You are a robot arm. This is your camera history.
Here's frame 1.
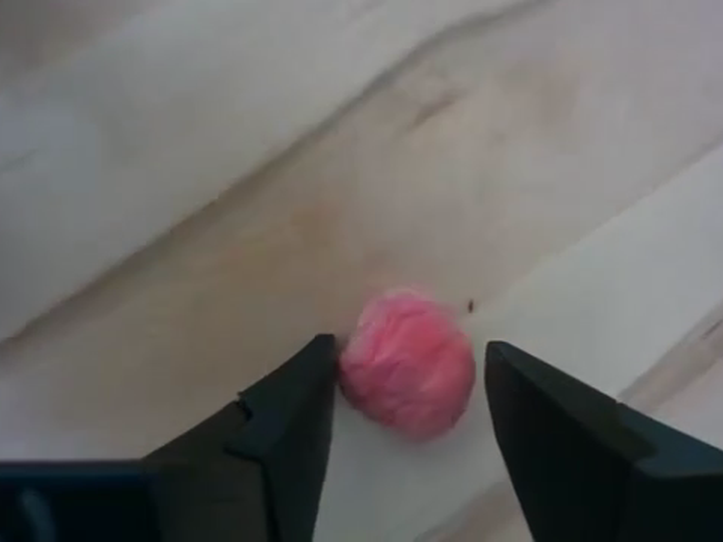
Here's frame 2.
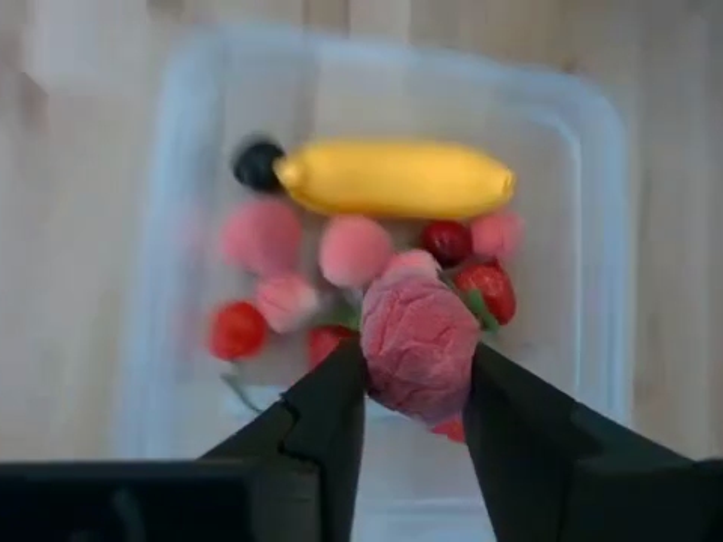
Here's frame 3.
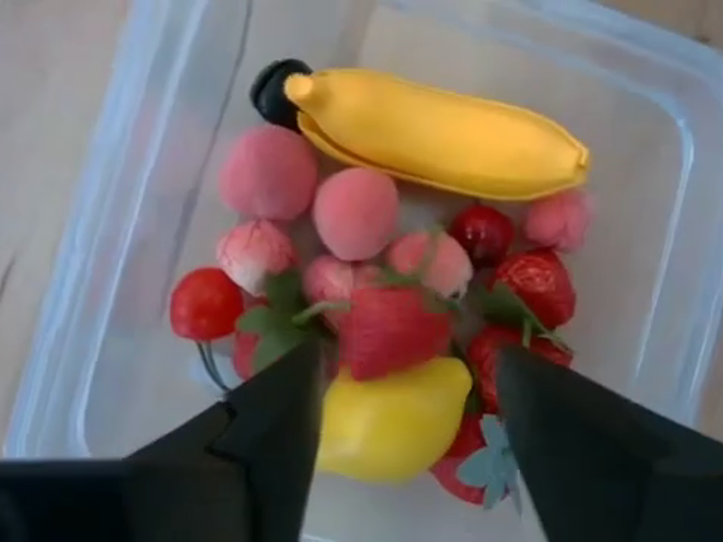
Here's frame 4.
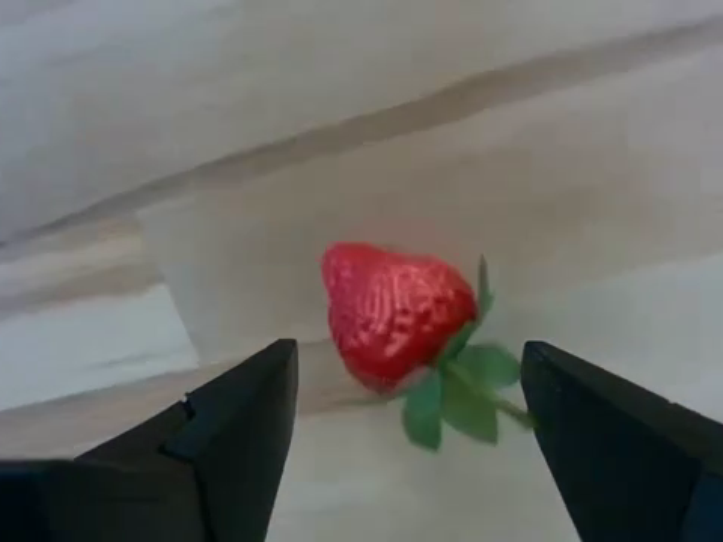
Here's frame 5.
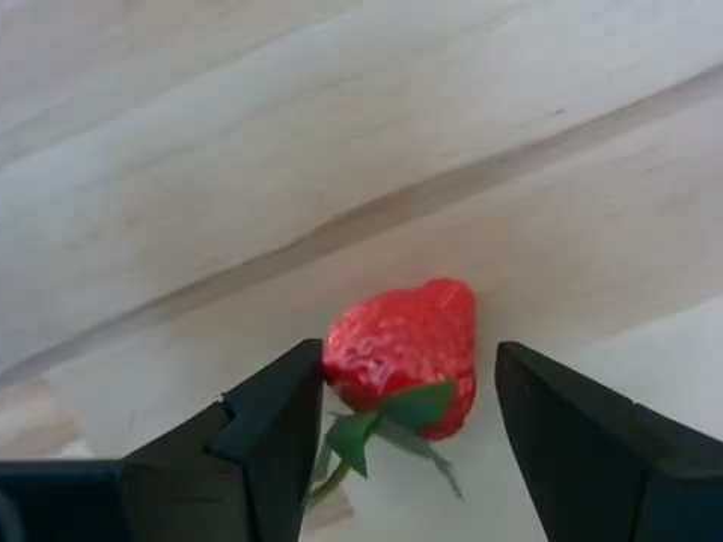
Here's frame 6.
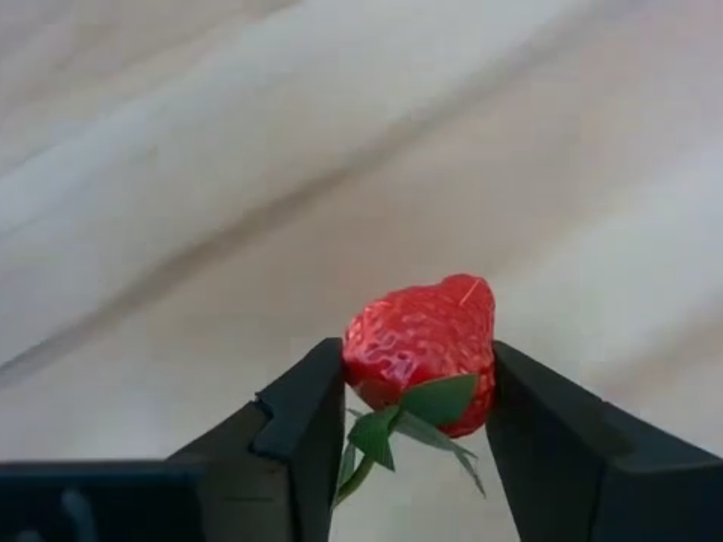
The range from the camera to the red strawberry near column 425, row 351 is 86 millimetres.
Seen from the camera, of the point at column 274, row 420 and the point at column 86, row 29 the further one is the point at column 86, row 29.
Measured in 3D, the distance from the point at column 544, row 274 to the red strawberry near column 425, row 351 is 64 millimetres.
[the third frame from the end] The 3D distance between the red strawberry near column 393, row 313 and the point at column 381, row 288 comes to 6 millimetres.
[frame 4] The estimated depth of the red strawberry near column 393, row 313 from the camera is 109 millimetres.
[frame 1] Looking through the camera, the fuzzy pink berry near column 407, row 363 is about 88 millimetres away.
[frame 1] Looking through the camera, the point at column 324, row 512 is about 109 millimetres away.
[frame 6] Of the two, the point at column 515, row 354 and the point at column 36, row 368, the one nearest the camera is the point at column 515, row 354.
